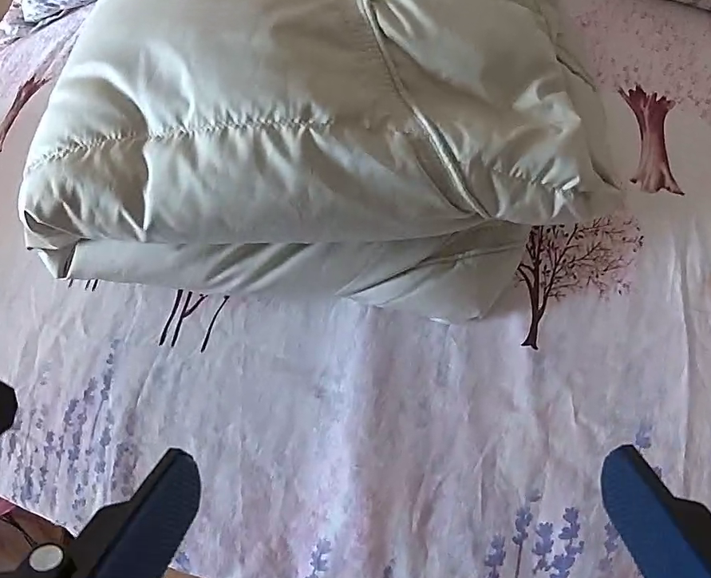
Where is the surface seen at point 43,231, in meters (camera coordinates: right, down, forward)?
(-0.137, -0.027, 0.182)

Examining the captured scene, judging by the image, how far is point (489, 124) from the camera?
0.162m

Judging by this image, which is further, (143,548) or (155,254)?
(155,254)

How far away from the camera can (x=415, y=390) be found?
0.229m

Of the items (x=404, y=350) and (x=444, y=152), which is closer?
(x=444, y=152)

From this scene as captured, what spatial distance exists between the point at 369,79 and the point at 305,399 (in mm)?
150

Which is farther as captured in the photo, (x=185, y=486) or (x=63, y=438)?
(x=63, y=438)

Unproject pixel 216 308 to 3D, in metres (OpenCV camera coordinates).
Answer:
(-0.077, 0.010, 0.264)

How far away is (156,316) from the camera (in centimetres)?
26.8

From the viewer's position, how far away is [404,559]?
19.7 centimetres

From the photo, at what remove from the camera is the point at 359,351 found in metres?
0.240

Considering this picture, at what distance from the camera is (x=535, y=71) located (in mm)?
170

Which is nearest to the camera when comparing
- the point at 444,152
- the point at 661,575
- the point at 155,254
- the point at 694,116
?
the point at 661,575

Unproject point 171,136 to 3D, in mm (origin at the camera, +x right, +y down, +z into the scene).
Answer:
(-67, -56, 164)

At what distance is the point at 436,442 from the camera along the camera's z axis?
0.217 metres

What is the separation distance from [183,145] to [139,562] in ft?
0.448

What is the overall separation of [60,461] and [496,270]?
26.9 cm

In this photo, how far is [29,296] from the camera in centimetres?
29.0

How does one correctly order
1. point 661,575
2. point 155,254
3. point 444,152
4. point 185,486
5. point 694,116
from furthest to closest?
point 694,116 > point 155,254 > point 444,152 > point 185,486 > point 661,575

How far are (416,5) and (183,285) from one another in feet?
0.538

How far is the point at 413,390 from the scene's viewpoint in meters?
0.229

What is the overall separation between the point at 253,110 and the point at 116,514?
0.430 ft

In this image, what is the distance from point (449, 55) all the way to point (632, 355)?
0.169 m
